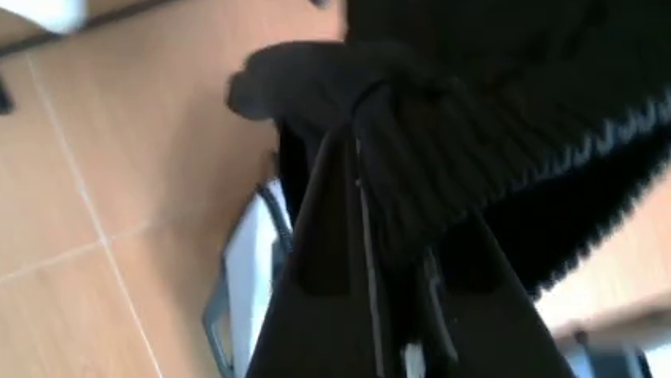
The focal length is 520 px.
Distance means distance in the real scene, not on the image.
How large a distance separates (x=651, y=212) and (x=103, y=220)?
4.608 feet

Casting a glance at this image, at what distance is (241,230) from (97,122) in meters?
0.461

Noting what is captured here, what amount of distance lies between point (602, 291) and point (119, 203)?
1.254 metres

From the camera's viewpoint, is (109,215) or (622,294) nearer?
(109,215)

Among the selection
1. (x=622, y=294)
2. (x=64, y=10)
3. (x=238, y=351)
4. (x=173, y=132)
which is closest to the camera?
(x=64, y=10)

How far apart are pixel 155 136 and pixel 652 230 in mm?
1316

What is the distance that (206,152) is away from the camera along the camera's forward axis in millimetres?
1213

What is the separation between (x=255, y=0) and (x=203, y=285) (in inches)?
26.71

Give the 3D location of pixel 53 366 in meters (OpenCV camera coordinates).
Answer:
(-0.647, 0.406, 1.211)

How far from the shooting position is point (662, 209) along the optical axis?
55.48 inches

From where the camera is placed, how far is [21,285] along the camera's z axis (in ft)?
3.896

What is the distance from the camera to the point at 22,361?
3.942 ft

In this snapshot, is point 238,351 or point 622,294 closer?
point 238,351

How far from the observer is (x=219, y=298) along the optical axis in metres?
1.031

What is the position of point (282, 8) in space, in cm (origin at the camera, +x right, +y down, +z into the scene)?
(-12.3, -42.3, 119.8)

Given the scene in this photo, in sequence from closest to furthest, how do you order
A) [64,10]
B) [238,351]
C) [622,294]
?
[64,10] → [238,351] → [622,294]

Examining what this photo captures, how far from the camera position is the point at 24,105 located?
114.6 cm

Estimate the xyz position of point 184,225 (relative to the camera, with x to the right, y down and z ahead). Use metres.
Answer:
(-0.352, 0.083, 1.225)

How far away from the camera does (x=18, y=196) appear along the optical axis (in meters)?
1.167

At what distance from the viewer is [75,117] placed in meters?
1.164

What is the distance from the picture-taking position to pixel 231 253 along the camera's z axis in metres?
1.005

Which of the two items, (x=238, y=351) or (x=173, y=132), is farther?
(x=173, y=132)

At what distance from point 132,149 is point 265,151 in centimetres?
30.2
